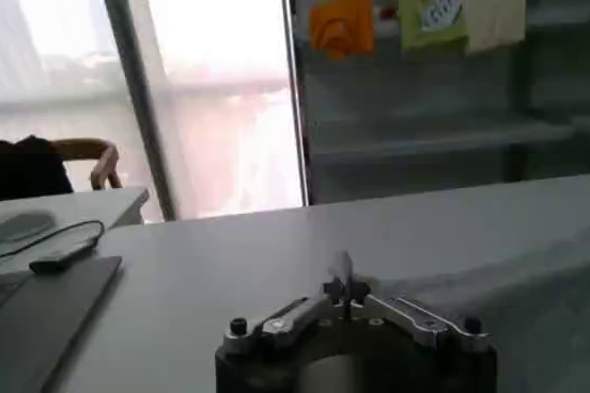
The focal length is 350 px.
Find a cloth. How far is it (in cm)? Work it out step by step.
Location: (341, 18)
Opposite edges: (311, 31), (372, 28)
Size in pixels = √((372 - 311)² + (31 - 28)²) = 61 px
Real size ≈ 17.5 cm
Distance from the camera = focal length × real size / size in pixels = 350 × 17.5 / 61 = 100.4 cm
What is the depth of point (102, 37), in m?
1.486
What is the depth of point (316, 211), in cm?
58.0
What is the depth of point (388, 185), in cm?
156.2
